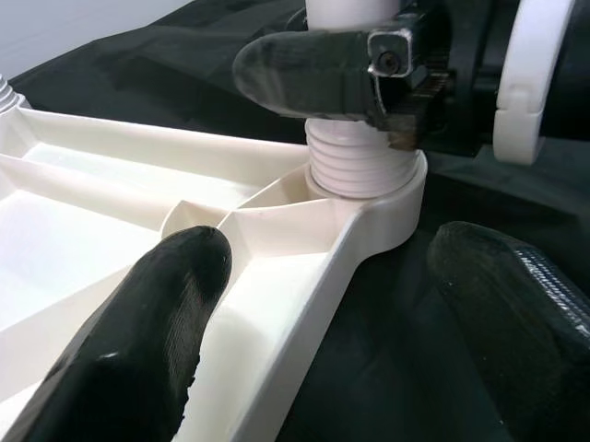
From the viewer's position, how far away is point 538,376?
62 millimetres

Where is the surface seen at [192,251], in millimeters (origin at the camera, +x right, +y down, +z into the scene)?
(-23, 7, 81)

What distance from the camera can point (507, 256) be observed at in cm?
7.1

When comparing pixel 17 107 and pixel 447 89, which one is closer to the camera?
pixel 447 89

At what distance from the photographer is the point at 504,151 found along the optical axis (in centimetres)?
10.6

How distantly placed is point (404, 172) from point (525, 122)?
5.0 centimetres

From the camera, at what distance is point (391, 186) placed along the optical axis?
5.57 inches

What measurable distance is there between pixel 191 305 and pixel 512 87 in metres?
0.092

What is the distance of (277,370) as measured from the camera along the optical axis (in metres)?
0.108

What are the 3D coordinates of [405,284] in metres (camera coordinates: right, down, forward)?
(0.045, 0.027, 0.158)

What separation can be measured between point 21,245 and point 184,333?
222 mm

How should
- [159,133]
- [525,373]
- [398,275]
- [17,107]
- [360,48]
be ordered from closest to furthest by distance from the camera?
1. [525,373]
2. [360,48]
3. [398,275]
4. [159,133]
5. [17,107]

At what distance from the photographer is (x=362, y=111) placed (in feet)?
0.348

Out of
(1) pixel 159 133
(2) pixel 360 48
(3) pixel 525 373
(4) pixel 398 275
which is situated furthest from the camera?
(1) pixel 159 133

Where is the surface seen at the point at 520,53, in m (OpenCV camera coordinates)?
(0.053, -0.040, 0.088)

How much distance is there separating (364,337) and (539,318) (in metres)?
0.089

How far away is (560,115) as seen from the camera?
9.5cm

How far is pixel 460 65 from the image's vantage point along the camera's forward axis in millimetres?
97

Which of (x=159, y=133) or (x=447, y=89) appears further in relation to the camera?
(x=159, y=133)

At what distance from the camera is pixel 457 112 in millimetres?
104

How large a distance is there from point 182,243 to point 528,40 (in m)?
0.093

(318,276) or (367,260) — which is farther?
(367,260)

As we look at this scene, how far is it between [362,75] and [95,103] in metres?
0.348
